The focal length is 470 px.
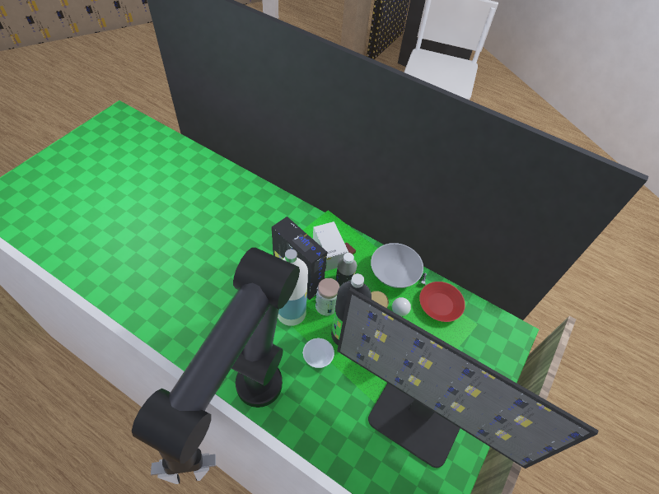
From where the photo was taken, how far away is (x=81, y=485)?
192.2 cm

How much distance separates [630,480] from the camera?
2067 mm

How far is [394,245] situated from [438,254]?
0.42 m

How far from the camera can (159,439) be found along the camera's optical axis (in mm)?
813

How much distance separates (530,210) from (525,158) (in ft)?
0.64

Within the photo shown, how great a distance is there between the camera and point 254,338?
1.02 metres

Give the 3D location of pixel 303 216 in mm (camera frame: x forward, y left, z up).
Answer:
(1627, 90, 105)

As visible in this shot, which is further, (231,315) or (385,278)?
(385,278)

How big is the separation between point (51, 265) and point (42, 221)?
189 mm

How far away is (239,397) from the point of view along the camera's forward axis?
1250 mm

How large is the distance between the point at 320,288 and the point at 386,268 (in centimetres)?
28.9

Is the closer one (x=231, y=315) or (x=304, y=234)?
(x=231, y=315)

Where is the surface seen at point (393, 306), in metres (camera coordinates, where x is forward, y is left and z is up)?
(1.401, -0.191, -0.179)

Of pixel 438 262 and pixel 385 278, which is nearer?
pixel 385 278

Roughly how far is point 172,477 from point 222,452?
552 millimetres

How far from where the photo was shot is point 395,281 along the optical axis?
149.1 cm

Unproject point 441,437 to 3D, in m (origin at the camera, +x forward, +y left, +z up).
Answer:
(1.217, -0.290, -0.496)

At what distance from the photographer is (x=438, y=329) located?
1407mm

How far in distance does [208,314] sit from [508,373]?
0.89 m

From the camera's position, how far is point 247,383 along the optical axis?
1186mm

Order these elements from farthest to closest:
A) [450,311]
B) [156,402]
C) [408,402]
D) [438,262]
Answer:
[438,262] > [450,311] > [408,402] > [156,402]

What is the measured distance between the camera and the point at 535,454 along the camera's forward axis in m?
1.00

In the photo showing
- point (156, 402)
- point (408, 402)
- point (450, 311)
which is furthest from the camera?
point (450, 311)
